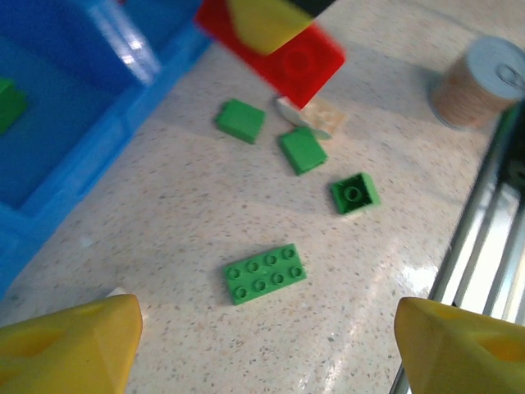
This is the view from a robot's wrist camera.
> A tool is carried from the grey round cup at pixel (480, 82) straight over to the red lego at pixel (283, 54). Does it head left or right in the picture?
Left.
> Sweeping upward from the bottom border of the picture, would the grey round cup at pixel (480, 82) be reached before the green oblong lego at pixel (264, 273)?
No.
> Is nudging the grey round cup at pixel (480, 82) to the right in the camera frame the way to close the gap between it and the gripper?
No.
